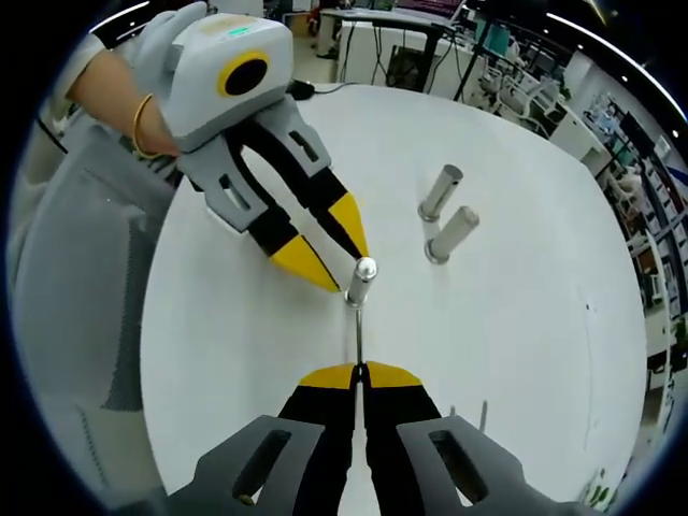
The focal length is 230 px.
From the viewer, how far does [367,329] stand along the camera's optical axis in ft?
0.577

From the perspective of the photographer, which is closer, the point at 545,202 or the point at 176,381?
the point at 176,381

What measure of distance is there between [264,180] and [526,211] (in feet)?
1.166

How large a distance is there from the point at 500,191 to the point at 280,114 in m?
0.298

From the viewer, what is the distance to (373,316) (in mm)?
181

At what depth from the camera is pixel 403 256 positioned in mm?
206

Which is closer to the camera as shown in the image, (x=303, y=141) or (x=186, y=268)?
(x=303, y=141)

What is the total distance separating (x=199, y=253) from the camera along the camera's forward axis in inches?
7.29

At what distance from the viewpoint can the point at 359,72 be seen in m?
1.383

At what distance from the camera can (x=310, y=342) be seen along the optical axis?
0.548ft

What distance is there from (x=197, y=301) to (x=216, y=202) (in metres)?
0.112

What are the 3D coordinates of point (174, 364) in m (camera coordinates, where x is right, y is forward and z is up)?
(-0.159, 0.139, -0.090)

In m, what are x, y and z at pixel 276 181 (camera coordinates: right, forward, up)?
(-0.085, 0.229, 0.090)

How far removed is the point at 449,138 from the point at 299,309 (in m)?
0.336

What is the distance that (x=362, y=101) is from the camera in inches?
12.78

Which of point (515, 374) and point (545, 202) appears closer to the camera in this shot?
point (515, 374)

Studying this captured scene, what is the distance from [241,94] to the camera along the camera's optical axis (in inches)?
3.03

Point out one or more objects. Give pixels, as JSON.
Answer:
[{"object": "thin cotter pin", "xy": [357, 334]}]
